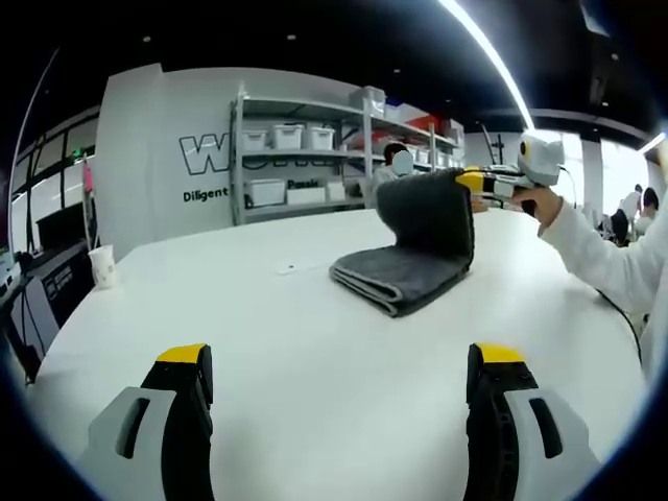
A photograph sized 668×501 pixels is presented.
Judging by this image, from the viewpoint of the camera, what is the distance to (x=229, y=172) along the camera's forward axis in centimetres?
219.7

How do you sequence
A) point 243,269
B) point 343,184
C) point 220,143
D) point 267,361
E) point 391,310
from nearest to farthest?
point 267,361
point 391,310
point 243,269
point 220,143
point 343,184

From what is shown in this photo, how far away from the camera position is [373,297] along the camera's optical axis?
0.883ft

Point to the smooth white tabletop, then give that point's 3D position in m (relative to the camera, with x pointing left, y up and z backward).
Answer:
[312, 343], at (0.025, -0.092, -0.202)

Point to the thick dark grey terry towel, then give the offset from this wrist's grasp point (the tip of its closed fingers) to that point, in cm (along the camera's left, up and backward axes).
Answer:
[414, 251], offset (-14.1, 4.9, -26.3)

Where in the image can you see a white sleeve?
[595,257]

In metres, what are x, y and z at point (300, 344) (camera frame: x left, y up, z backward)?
(0.038, -0.093, -0.201)

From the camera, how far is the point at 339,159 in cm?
292.2

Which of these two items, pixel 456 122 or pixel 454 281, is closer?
pixel 454 281

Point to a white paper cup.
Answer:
[103,265]

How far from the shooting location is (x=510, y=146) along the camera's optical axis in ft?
13.347

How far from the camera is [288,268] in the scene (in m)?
0.398

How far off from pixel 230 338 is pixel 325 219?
77.9 centimetres

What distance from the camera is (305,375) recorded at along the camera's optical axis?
0.162 meters

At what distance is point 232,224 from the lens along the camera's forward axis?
2361 millimetres

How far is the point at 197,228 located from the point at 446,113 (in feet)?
17.285

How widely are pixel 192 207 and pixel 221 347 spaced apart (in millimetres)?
2454

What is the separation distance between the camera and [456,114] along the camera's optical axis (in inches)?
152.45

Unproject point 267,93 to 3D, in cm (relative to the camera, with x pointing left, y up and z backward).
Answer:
(89.5, 197.6, -217.8)

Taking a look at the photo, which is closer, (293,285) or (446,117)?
(293,285)

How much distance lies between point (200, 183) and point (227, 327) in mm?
2437
